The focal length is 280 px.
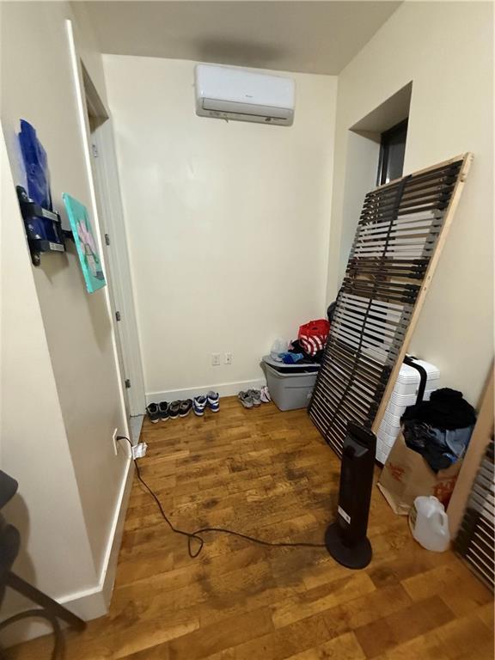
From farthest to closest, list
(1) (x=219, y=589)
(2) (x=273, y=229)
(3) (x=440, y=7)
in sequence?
(2) (x=273, y=229) > (3) (x=440, y=7) > (1) (x=219, y=589)

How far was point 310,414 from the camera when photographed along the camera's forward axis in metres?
2.32

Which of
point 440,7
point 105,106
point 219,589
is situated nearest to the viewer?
point 219,589

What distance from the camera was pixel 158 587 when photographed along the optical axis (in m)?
1.16

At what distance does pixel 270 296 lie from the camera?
2.53 metres

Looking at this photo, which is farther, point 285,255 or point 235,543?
point 285,255

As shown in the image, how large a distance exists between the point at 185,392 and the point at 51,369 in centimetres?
176

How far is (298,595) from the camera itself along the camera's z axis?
1.12 metres

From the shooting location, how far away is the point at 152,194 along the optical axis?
2.10 m

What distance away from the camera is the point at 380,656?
951 millimetres

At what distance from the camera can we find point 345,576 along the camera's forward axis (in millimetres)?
1189

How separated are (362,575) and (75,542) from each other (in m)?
1.16

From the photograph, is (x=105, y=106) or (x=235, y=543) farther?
(x=105, y=106)

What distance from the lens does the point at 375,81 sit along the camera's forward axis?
1857 millimetres

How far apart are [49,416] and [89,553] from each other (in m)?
0.56

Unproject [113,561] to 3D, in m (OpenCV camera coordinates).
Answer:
(-0.58, 1.01, 1.21)

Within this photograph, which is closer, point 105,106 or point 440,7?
point 440,7

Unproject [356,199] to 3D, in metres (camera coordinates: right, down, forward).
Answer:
(0.91, -1.09, 2.33)

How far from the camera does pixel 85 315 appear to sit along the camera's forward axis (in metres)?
1.17

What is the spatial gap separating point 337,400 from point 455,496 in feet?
2.72

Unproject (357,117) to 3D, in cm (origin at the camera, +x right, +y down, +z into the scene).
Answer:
(81, -158, 205)

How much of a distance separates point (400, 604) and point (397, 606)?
18 millimetres

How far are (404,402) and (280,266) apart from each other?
1467 millimetres
